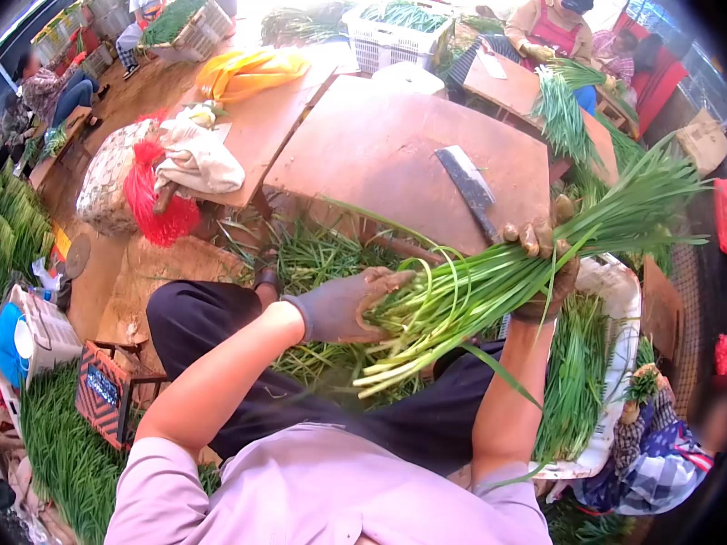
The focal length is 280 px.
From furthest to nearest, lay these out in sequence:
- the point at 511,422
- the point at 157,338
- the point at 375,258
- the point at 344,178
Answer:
1. the point at 375,258
2. the point at 344,178
3. the point at 157,338
4. the point at 511,422

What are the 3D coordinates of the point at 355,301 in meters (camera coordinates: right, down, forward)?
(-0.009, 0.034, 0.331)

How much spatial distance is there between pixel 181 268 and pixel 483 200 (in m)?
1.00

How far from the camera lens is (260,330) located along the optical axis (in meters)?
0.29

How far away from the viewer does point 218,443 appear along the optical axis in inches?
16.48

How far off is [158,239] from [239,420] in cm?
57.1

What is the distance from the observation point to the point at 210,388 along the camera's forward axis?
25.2 cm

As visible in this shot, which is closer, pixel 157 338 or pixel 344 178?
pixel 157 338

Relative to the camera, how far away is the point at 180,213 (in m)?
0.66

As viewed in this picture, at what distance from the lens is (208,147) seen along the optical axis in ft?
1.69

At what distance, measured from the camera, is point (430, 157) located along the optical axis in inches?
22.56

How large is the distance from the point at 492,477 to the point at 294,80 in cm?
98.1

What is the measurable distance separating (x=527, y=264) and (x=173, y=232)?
841 millimetres

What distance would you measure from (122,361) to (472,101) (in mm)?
1925

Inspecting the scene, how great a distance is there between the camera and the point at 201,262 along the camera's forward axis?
896mm

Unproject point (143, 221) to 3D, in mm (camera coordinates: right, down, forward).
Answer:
(-601, -141, 581)

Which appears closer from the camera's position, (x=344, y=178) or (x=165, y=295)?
(x=165, y=295)

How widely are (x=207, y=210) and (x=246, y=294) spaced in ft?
1.77

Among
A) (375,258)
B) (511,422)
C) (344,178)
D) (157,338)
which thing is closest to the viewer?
(511,422)

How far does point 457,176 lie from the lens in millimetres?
555

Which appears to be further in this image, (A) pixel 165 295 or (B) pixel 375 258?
(B) pixel 375 258

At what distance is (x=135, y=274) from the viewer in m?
0.86

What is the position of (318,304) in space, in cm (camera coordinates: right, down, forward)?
(-5.2, 3.6, 31.5)
